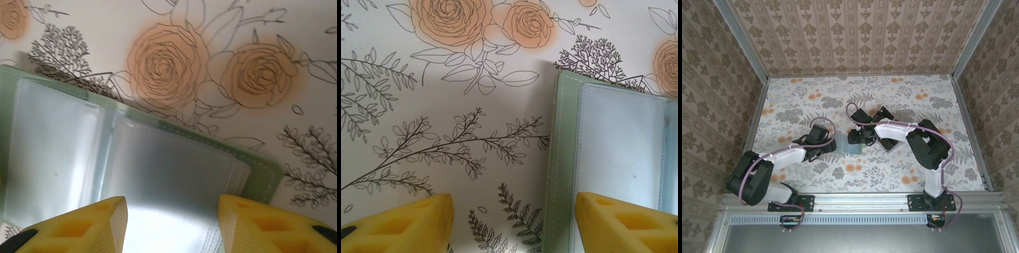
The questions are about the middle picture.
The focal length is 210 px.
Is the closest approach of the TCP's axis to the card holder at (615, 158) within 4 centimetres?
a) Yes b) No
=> b) No
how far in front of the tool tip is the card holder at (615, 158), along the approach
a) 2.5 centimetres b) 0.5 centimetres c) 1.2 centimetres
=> a) 2.5 centimetres
